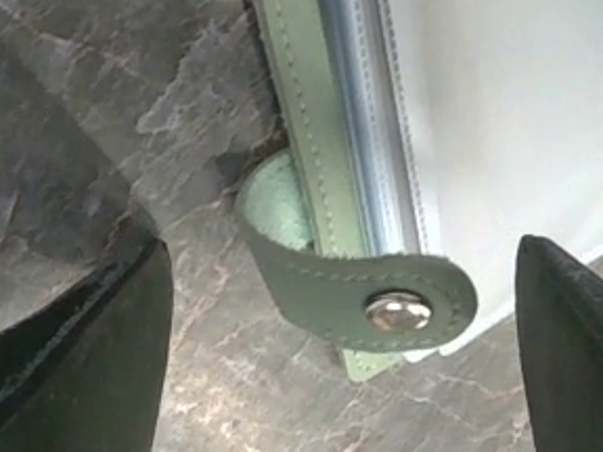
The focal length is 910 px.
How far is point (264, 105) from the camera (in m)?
0.15
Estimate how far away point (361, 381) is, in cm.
19.8
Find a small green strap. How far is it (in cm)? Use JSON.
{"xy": [321, 285], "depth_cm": 13.1}
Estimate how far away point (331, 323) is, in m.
0.14
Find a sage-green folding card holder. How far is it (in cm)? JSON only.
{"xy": [390, 306], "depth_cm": 12.8}
